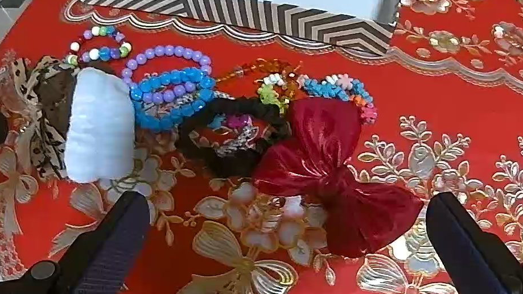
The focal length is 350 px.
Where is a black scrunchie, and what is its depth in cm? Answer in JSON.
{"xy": [239, 162], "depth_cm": 22.1}
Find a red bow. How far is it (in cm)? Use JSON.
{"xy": [365, 214], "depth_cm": 19.3}
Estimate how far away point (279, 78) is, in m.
0.260
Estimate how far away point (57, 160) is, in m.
0.215
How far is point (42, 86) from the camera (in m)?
0.253
